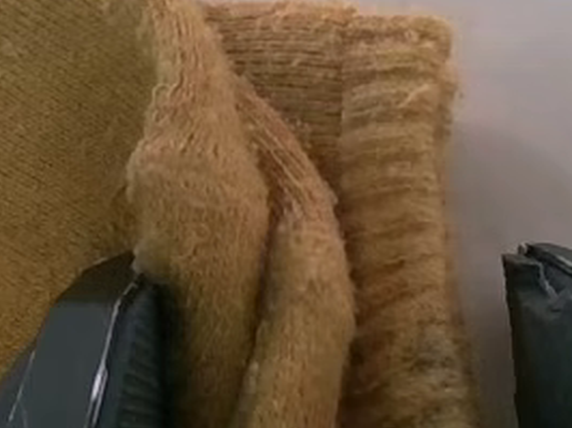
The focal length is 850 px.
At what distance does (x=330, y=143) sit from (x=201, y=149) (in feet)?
0.059

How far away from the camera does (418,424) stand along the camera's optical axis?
0.261 feet

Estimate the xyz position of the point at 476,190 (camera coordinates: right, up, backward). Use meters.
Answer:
(0.024, 0.003, -0.110)

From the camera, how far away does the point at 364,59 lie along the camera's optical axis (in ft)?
0.317

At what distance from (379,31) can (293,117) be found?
0.045ft

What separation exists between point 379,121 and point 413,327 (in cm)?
2.4

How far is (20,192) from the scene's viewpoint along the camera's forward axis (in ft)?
0.342

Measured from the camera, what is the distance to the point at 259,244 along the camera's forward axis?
0.085 m

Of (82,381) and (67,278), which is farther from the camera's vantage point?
(67,278)

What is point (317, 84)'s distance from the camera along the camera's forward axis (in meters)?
0.098

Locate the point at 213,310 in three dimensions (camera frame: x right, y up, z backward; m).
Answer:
(-0.007, -0.009, -0.081)

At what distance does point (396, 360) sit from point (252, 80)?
3.7 cm

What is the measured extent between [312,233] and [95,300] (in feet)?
0.075

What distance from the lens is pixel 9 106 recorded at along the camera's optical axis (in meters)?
0.105

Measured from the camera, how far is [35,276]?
103 mm

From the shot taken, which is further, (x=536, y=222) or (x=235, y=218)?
(x=536, y=222)

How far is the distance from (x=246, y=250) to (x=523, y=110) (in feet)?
0.164

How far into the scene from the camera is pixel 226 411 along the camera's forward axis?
81mm

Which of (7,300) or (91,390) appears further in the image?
(7,300)

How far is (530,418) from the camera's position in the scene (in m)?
0.083

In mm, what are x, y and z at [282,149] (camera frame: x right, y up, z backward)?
(0, 7, -92)
